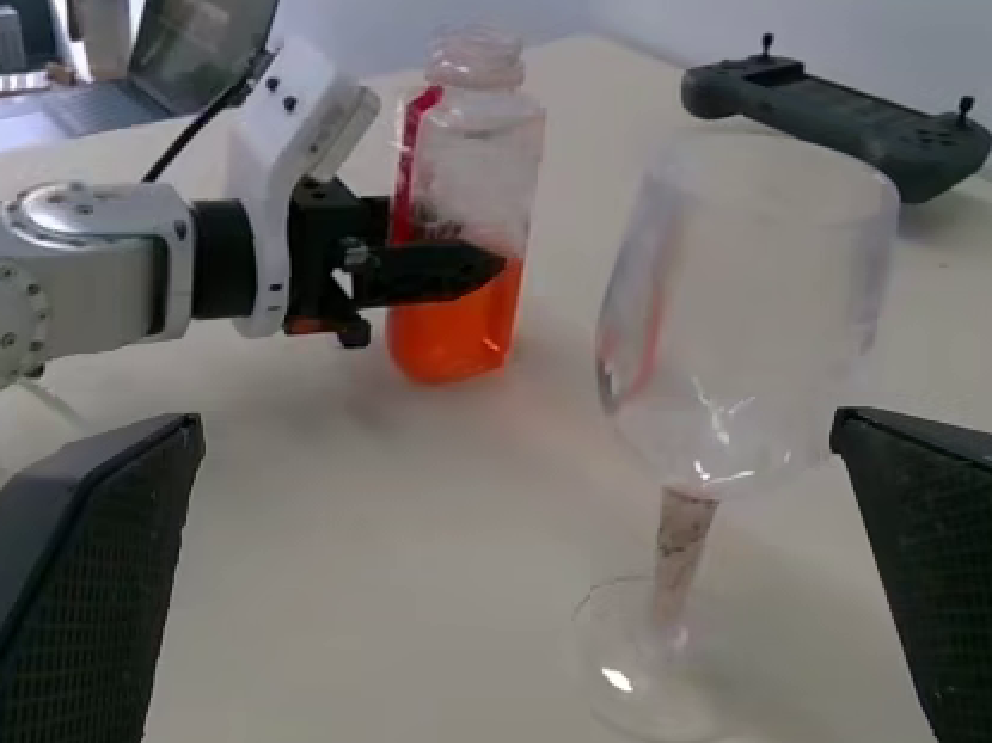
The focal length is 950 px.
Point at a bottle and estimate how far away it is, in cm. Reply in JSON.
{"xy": [472, 132], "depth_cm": 36.6}
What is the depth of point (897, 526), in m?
0.092
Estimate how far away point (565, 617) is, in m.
0.322
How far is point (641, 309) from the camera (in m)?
0.244
